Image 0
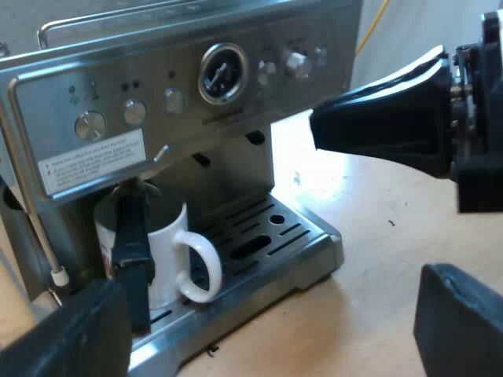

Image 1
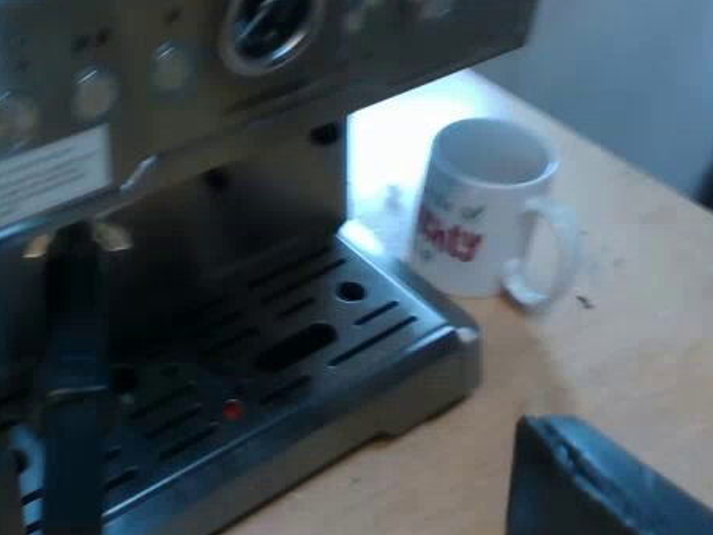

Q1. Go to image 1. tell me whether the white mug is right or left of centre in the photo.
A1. right

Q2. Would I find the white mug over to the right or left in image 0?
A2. left

